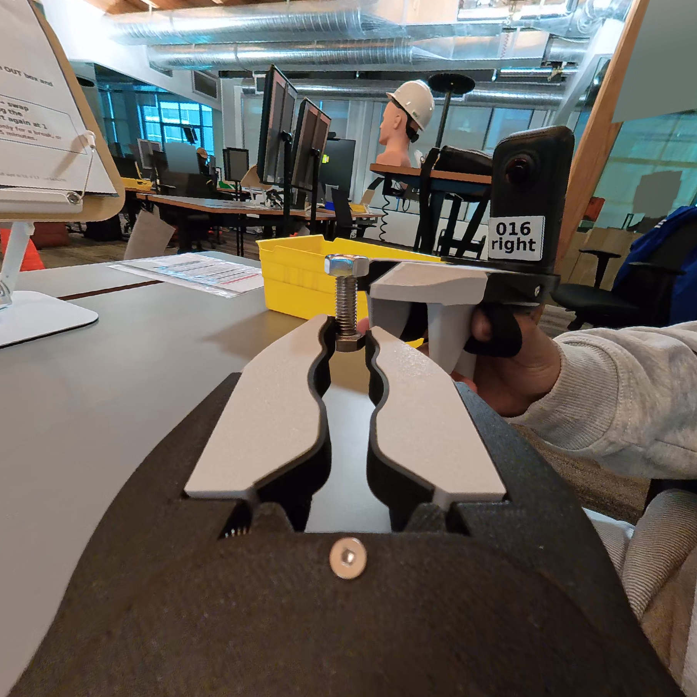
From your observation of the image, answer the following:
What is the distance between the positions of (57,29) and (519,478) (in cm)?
806.3

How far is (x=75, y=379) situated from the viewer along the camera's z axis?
0.925 ft

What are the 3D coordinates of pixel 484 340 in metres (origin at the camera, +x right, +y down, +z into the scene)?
(0.073, -0.004, 0.163)

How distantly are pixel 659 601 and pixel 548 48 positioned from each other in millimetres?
5636

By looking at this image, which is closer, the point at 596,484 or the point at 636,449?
the point at 636,449

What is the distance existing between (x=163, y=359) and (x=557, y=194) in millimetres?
369

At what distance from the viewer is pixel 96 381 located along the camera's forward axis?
0.28 meters

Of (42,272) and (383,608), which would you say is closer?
(383,608)

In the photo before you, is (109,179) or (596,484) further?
(596,484)

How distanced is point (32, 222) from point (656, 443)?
24.02 inches

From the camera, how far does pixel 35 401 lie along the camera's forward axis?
0.826 ft

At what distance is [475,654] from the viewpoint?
0.04 metres

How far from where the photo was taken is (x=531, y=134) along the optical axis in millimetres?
185

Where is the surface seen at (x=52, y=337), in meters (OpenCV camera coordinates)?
(-0.321, -0.012, 0.342)

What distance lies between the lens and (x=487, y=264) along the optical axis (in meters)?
0.19

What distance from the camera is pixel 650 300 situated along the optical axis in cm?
169.3

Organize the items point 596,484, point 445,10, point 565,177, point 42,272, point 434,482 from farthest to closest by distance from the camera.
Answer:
point 445,10, point 596,484, point 42,272, point 565,177, point 434,482

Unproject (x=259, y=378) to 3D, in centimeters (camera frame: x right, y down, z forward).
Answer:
(-2.7, 0.9, 9.5)

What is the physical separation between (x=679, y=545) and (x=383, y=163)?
1.86m

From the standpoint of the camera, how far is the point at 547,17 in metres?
3.16

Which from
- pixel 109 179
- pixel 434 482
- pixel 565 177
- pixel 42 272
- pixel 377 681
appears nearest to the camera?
pixel 377 681

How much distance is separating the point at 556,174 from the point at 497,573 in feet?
0.72

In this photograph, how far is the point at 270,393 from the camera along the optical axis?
0.293 feet
